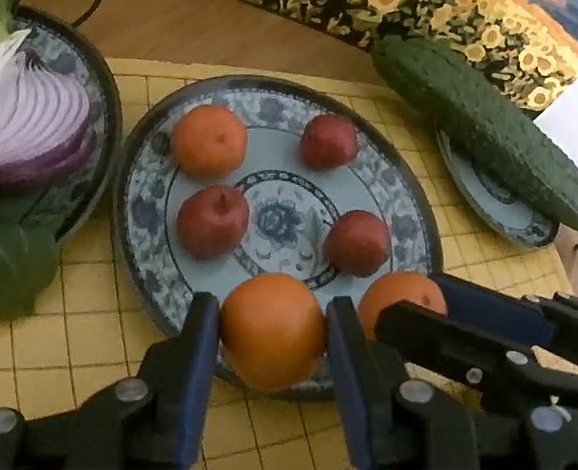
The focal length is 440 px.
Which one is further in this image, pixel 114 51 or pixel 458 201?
pixel 458 201

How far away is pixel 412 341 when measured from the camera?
13.5cm

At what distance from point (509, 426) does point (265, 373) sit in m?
0.066

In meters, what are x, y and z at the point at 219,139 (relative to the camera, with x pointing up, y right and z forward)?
(0.042, -0.031, 0.190)

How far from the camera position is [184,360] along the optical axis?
90 mm

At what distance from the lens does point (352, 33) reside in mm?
330

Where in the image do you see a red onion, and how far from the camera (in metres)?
(15, 121), 0.130 metres

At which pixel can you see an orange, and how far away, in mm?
(272,338), 114 mm

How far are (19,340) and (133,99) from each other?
0.456 ft

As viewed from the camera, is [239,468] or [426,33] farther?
[426,33]

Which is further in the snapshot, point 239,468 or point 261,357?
point 239,468

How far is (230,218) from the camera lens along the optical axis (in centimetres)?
17.6

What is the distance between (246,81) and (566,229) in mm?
342

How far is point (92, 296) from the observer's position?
169 mm

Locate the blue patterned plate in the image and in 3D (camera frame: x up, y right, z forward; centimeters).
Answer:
(143, 207), at (1.1, -6.4, 18.5)

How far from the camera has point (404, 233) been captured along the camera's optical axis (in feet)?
0.806

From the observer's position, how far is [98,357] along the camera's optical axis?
16.0 centimetres

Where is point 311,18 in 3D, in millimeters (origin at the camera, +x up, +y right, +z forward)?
(173, 20, 320)

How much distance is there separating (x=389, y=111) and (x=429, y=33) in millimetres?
88

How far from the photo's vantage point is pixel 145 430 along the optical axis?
0.239 feet
